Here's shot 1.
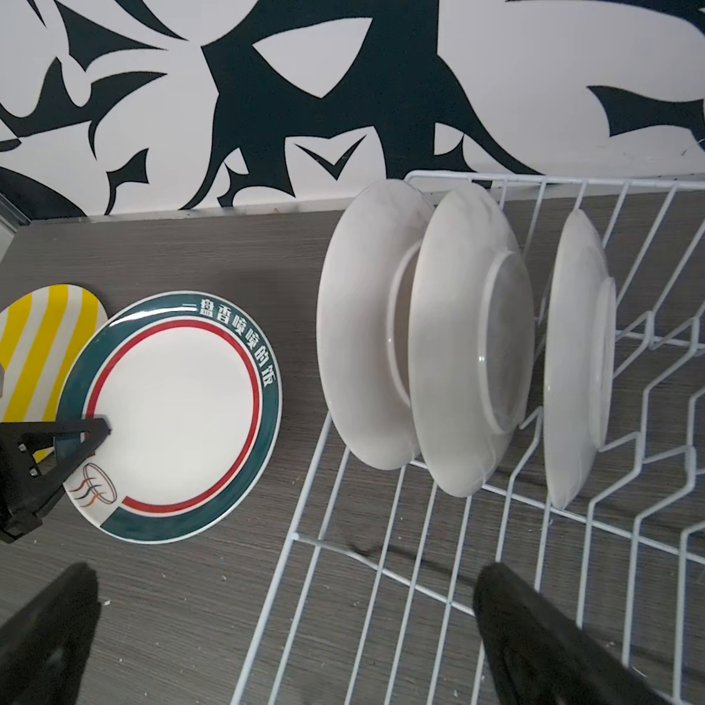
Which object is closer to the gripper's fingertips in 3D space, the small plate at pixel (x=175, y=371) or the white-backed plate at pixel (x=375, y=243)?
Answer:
white-backed plate
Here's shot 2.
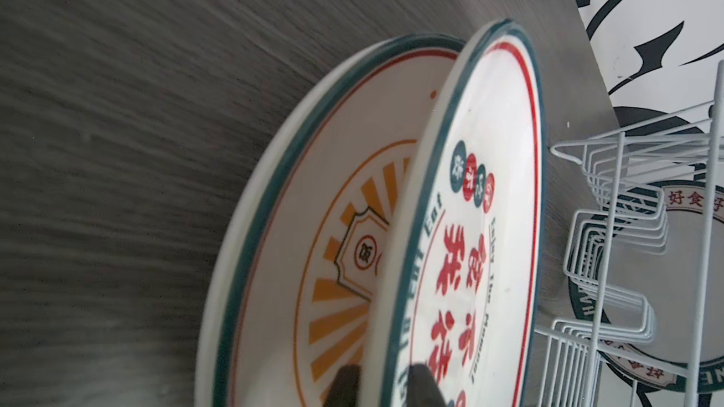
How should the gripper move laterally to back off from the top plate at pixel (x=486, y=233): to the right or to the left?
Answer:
left
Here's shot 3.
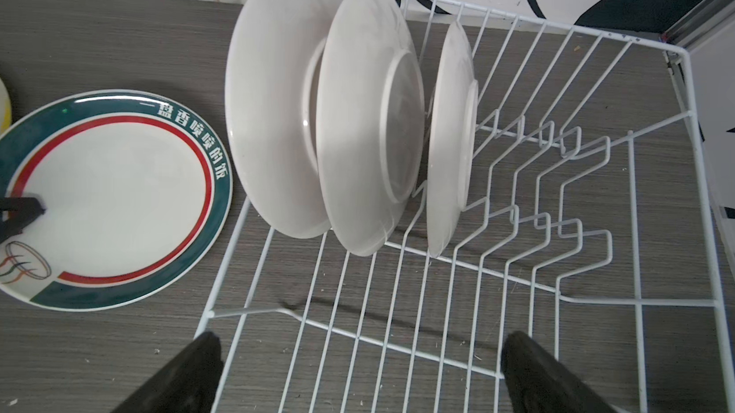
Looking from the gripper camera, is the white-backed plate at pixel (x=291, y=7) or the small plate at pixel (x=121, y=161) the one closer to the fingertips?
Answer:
white-backed plate
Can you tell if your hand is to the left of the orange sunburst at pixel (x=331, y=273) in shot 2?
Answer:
no
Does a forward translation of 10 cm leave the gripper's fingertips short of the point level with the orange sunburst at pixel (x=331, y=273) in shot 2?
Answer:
no
